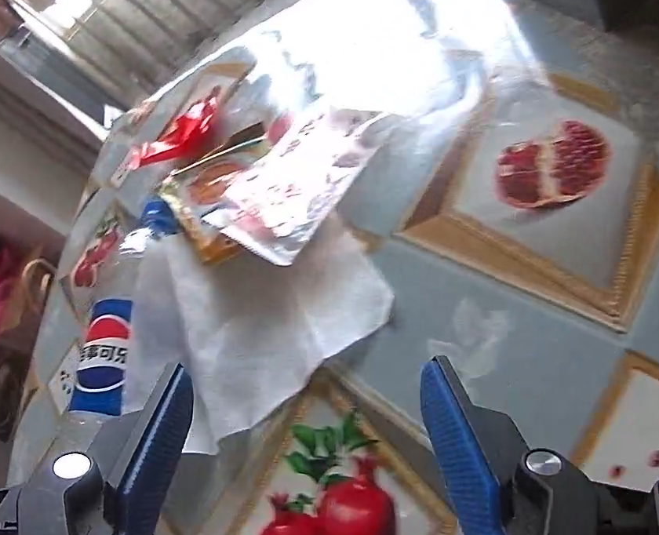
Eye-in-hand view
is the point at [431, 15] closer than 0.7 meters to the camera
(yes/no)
Yes

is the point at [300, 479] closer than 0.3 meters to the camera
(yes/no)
Yes

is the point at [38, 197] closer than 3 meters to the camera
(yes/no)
Yes

